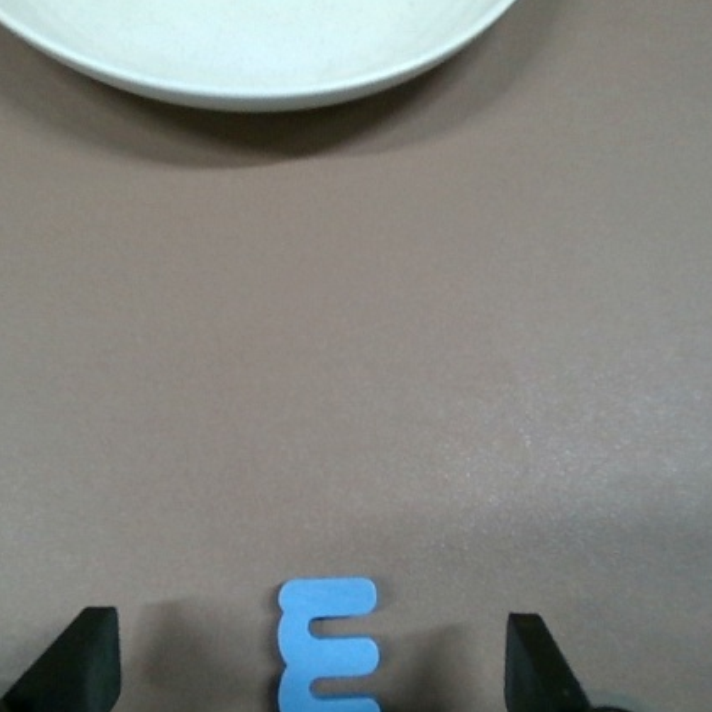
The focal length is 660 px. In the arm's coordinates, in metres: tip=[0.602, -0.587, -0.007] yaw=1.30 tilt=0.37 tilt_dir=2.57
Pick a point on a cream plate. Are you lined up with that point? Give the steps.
Cream plate: pixel (226, 46)
Where the gripper would land: (313, 645)
Offset right in the picture ≈ -0.028 m
Offset up in the picture ≈ 0.174 m
Picture right, in the arm's axes = (cos(yaw), sin(yaw)) = (cos(1.30), sin(1.30)) = (0.267, 0.964)
Picture up, in the arm's axes = (-sin(yaw), cos(yaw)) = (-0.964, 0.267)
Move = offset right × picture right + offset up × picture up = -0.028 × (0.267, 0.964) + 0.174 × (-0.964, 0.267) = (-0.175, 0.019) m
Goal = tip + move = (0.602, -0.587) + (-0.175, 0.019) = (0.427, -0.568) m
Distance to move = √((-0.175)² + 0.019²) = 0.176 m
Lined up (within 0.02 m)? 0.176 ≥ 0.02, so no
